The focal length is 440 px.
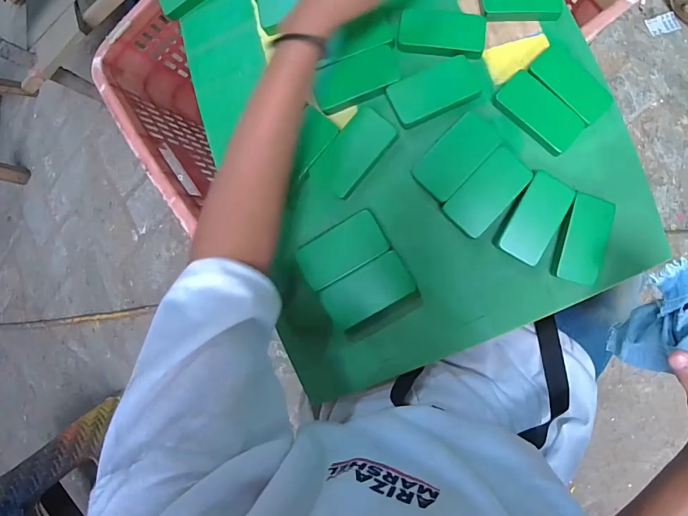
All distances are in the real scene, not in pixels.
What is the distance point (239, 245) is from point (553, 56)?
1.088 ft

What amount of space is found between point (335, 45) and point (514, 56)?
17.5 centimetres

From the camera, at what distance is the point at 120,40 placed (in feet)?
1.53

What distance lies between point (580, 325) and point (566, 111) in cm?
24.5

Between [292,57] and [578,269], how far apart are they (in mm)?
303

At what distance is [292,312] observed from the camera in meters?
0.42

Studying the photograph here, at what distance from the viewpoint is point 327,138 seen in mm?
391

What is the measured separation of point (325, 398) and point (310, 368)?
3.6 centimetres

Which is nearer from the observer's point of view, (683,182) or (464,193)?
(464,193)

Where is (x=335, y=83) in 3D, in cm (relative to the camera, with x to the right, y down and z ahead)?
(-1.3, -16.1, 38.3)

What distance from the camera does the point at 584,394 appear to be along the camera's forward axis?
40.5 cm

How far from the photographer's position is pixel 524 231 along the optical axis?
366 mm

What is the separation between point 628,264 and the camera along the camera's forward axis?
0.35m

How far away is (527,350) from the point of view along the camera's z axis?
45.0 cm

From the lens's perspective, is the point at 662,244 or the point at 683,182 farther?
the point at 683,182

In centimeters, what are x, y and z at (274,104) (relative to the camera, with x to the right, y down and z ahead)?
(-5.3, -10.9, 29.8)

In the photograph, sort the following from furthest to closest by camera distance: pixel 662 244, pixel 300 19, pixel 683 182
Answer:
pixel 683 182 → pixel 662 244 → pixel 300 19

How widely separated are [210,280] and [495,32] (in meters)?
0.35

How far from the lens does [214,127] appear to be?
1.410ft

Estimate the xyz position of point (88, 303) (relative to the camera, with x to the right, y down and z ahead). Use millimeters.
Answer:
(-616, 100, 900)

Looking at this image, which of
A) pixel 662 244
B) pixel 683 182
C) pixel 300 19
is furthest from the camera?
pixel 683 182

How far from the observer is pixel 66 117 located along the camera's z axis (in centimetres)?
93.0
